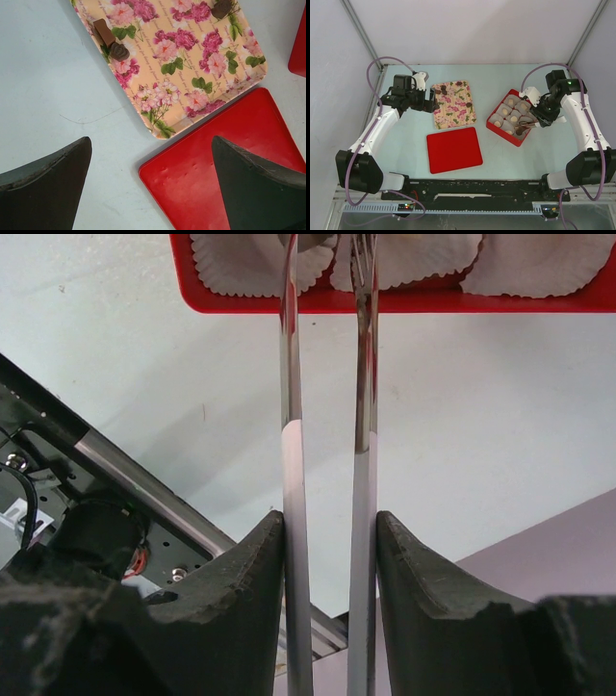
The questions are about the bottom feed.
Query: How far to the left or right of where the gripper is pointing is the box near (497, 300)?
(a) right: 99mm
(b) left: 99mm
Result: (a)
